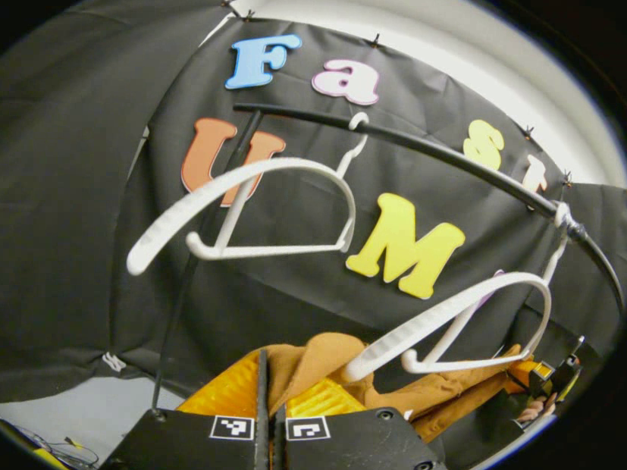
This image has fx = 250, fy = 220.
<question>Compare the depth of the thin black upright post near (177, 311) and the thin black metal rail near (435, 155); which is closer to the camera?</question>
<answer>the thin black metal rail</answer>
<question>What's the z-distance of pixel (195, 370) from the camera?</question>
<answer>74.9 cm</answer>
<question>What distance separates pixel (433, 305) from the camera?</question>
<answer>69.3 cm</answer>
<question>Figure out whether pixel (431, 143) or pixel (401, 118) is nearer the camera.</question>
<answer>pixel (431, 143)</answer>
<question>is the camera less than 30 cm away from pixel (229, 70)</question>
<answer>no</answer>
